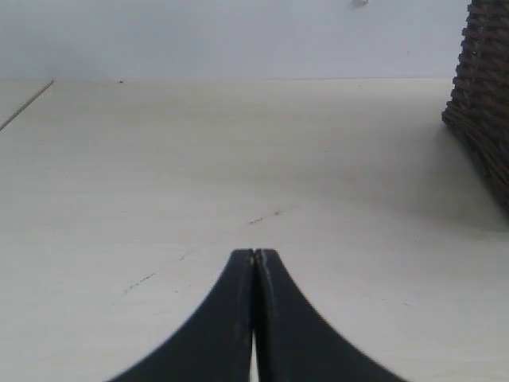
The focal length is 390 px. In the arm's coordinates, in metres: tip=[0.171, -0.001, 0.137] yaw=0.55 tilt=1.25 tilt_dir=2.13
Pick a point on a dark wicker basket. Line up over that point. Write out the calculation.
Dark wicker basket: at (485, 95)
Spot straight below the gripper: below the image
Offset right in the image ≈ 0.256 m
Offset up in the image ≈ 0.329 m
Image right, in the arm's axes = (cos(yaw), sin(yaw)) = (cos(0.55), sin(0.55)) = (0.853, 0.523)
Image up, in the arm's axes = (-sin(yaw), cos(yaw)) = (-0.523, 0.853)
Move = offset right × image right + offset up × image up = 0.256 × (0.853, 0.523) + 0.329 × (-0.523, 0.853) = (0.046, 0.415) m
Goal = tip + move = (0.171, -0.001) + (0.046, 0.415) = (0.217, 0.414) m
Length of the move = √(0.046² + 0.415²) = 0.418 m
Lined up before moving (within 0.02 m)? 0.418 ≥ 0.02, so no
